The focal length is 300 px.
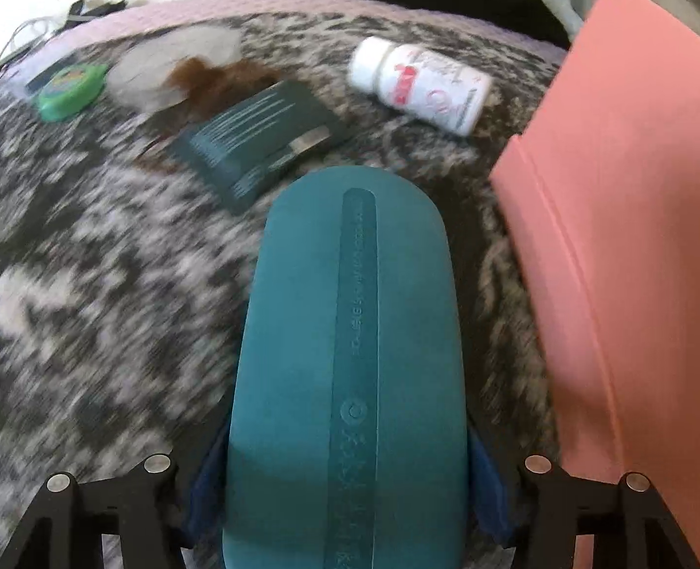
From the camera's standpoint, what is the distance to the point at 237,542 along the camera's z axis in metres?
0.061

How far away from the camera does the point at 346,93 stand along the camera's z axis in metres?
0.182

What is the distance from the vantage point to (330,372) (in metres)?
0.083

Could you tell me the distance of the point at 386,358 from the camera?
86mm

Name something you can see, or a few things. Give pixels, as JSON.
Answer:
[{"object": "pink box", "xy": [644, 258]}, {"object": "blanket", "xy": [81, 282]}]

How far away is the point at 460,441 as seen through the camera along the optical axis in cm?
7.7

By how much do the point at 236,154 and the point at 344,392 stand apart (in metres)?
0.127

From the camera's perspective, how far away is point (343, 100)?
17.7cm

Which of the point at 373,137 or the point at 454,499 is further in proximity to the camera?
the point at 373,137

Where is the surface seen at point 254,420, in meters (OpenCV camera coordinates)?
(-0.026, 0.037, 0.078)

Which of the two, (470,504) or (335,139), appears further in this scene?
(335,139)

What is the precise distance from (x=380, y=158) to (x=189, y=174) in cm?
10.0

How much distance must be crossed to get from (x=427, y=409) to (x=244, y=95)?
7.85 inches

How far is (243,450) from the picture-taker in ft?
0.247

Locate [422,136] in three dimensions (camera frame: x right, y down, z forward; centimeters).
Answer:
(4.3, -8.8, 17.2)

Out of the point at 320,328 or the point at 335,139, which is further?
the point at 335,139

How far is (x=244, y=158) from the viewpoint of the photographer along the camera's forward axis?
0.144 metres

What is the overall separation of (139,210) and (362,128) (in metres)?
0.128
